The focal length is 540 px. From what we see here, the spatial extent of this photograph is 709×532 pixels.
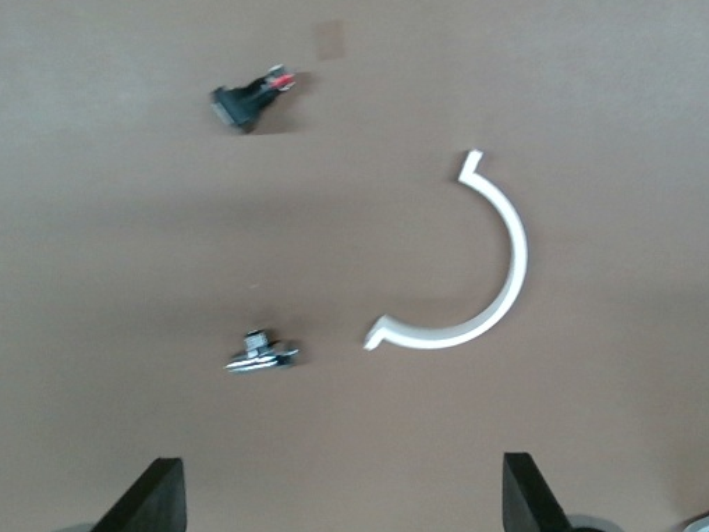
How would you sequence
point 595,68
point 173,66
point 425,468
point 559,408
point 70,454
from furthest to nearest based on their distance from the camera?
point 70,454 → point 425,468 → point 559,408 → point 173,66 → point 595,68

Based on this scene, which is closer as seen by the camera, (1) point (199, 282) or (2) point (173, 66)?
(2) point (173, 66)

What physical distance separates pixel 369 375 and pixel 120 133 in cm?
31.4

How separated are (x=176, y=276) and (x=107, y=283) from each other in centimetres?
6.9

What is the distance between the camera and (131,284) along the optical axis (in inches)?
20.53

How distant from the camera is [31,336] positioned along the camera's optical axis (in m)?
0.550

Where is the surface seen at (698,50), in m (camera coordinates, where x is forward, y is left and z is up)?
(0.406, -0.269, 0.169)

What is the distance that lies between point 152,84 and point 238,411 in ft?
1.034

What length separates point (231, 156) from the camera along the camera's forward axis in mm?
477

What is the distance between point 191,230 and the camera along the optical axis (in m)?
0.500

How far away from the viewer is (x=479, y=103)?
0.438 meters

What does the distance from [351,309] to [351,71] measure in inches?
8.19

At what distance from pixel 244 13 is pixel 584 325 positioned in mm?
395

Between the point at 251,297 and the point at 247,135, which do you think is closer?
the point at 247,135

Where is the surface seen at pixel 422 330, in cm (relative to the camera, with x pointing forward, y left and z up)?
(49.2, -6.3, -5.9)

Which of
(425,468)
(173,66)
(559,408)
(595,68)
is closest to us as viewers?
(595,68)

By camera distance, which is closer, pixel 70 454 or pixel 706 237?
pixel 706 237

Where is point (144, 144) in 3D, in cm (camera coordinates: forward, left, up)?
(48.4, 18.6, 10.8)

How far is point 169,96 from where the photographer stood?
1.544 ft

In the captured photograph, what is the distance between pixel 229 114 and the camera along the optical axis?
423 mm

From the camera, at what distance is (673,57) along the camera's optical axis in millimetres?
410

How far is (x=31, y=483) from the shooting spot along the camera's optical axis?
598 millimetres

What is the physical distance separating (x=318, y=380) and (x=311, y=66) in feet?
0.938
